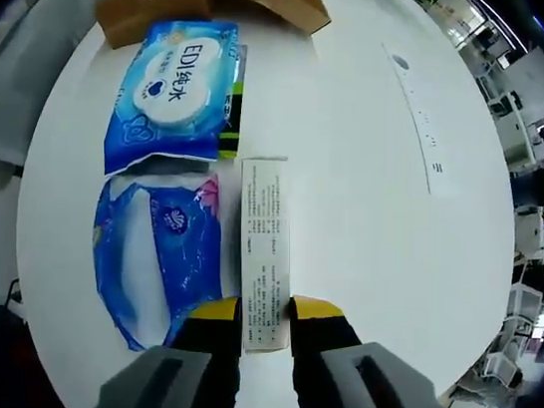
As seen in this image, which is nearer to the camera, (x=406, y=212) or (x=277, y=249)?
(x=277, y=249)

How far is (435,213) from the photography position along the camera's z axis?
221mm

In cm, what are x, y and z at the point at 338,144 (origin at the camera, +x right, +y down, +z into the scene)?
(6.9, -6.2, 20.4)

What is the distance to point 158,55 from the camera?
0.486 ft

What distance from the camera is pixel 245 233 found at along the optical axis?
119mm

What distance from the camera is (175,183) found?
0.416 ft

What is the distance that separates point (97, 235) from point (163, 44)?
0.643 feet

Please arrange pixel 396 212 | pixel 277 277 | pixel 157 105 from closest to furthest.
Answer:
pixel 277 277
pixel 157 105
pixel 396 212

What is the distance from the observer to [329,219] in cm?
18.9

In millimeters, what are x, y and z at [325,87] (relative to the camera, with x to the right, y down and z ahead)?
(64, -138, 215)

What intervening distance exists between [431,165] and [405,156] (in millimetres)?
62

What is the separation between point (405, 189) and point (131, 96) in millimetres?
305

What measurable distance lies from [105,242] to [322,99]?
242 millimetres

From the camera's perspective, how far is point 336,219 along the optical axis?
19.0 centimetres

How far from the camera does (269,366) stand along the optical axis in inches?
6.13

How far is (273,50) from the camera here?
21.3 centimetres

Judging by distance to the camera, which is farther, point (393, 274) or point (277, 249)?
point (393, 274)
